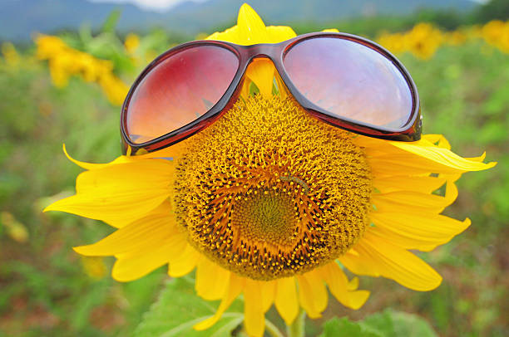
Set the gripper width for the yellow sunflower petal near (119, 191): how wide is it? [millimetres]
Something like 31 millimetres.

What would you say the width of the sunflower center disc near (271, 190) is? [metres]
Best guess: 0.097 metres.

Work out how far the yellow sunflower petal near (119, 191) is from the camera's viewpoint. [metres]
It's roughly 0.239 metres from the lens.

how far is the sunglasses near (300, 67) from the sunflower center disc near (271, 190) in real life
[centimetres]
They're about 6.2 centimetres apart.

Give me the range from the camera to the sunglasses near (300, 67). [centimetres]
21.9 centimetres or so.

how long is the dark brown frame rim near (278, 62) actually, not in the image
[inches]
I'd say 5.4 inches.

